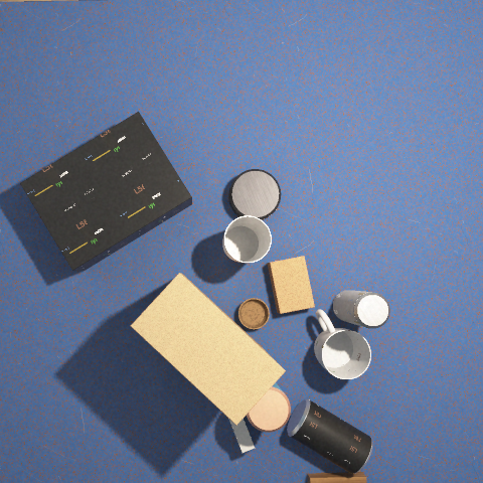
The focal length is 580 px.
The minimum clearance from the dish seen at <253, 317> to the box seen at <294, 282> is 15 mm.
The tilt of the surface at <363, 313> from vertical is 88 deg.
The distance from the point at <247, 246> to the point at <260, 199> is 82 mm.
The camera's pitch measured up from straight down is 6 deg.
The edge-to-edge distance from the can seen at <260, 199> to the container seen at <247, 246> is 8 mm.
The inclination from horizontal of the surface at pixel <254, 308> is 1 deg.
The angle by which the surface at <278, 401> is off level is 0 deg.
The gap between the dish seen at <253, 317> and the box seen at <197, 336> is 6 mm.
